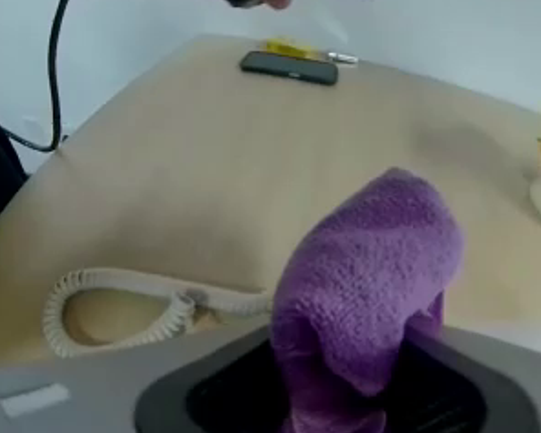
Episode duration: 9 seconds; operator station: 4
1. Which one's further back, point [302, 276] or point [119, 31]? Reply in plain English.
The farther one is point [119, 31].
2. Work out which of the cloth near [360, 318] and point [154, 112] is closer to the camera. Reply in plain English.
The cloth near [360, 318] is closer.
3. How far away does point [214, 236] sit from the point where this was shot? Reply in plain English.
24.0 cm or so.
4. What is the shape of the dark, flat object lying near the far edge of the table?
Rectangular with rounded corners
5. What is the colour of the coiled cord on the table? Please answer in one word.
White
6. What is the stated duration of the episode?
9 seconds
7. What's the camera depth reading for point [114, 0]? Reply in plain English.
Close to 53.1 cm.
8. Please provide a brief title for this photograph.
Purple Cloth Above a Table
